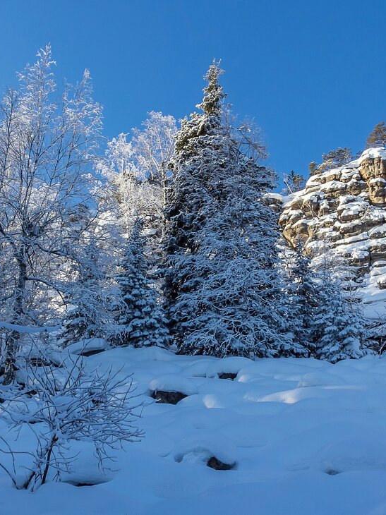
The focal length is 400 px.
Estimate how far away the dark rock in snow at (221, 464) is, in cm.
395.5
